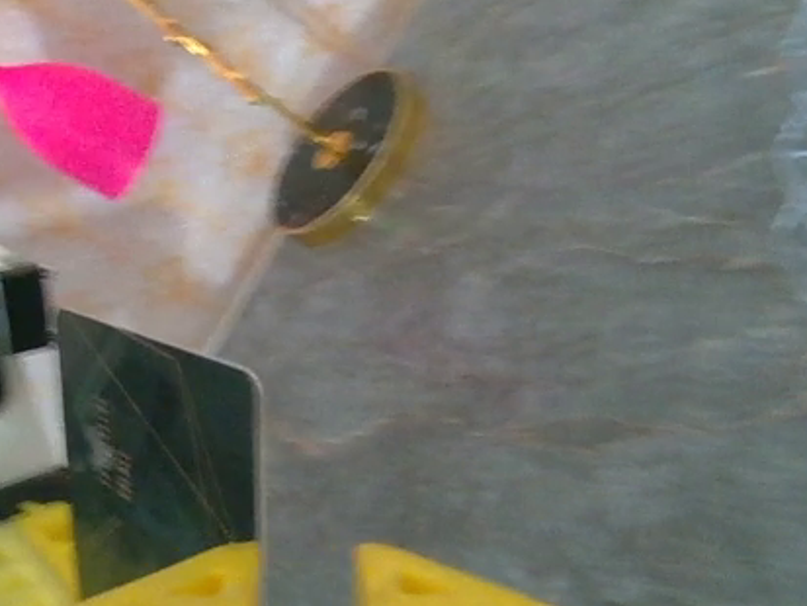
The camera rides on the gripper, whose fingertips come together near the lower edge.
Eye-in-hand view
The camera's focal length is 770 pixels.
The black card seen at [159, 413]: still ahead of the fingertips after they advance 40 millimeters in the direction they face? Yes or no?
No.

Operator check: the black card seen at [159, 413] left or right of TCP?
Left.

